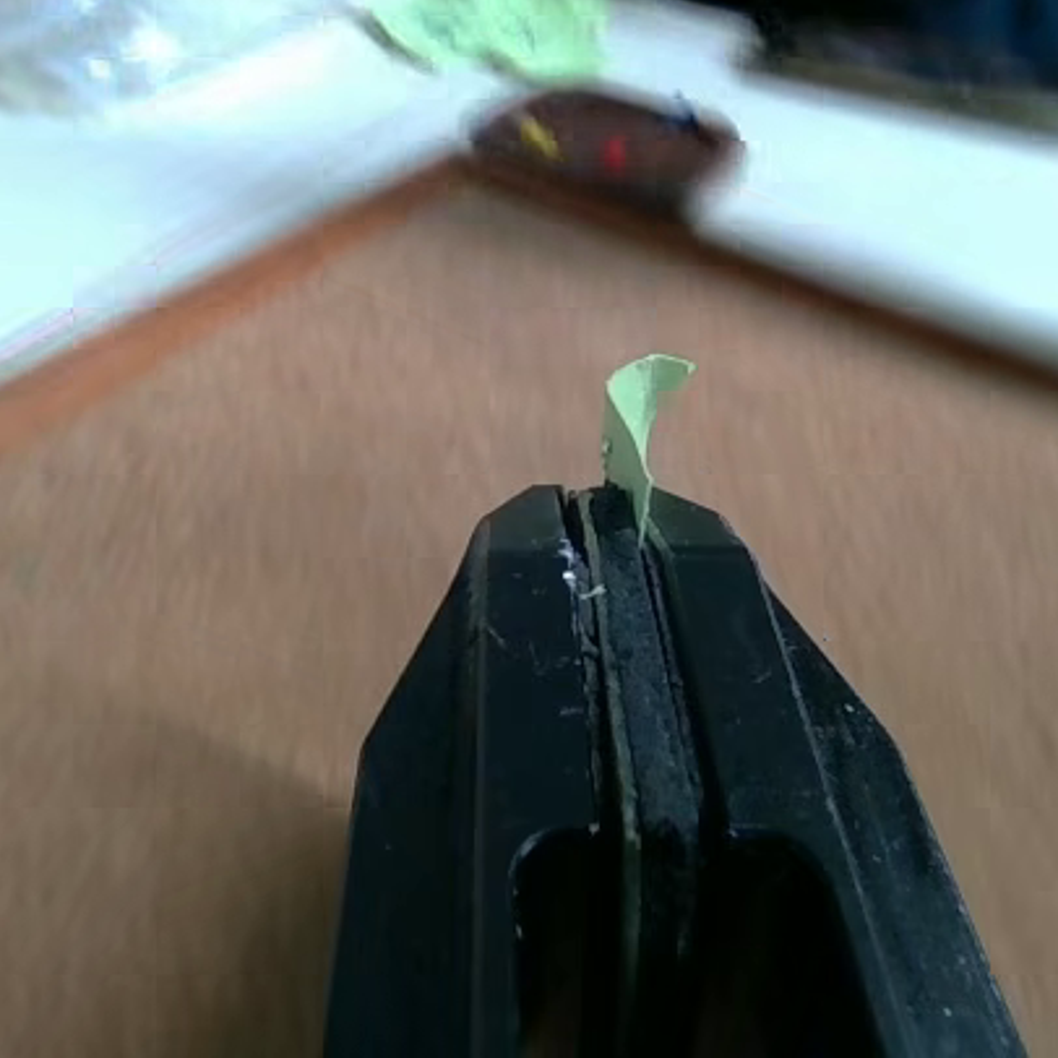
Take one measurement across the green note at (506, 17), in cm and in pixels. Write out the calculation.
True span ≈ 11.3 cm
Opposite edges: (380, 2), (602, 30)
Apparent span = √((602 - 380)² + (30 - 2)²) = 224 px
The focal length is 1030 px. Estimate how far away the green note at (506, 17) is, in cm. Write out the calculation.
Distance from the camera = focal length · true span / apparent span = 1030 · 11.3 / 224 = 52.0 cm
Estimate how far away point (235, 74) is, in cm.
43.8
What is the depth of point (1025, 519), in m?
0.231
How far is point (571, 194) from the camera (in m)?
0.345
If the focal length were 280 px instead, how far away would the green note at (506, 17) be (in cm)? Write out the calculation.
Distance from the camera = focal length · true span / apparent span = 280 · 11.3 / 224 = 14.1 cm
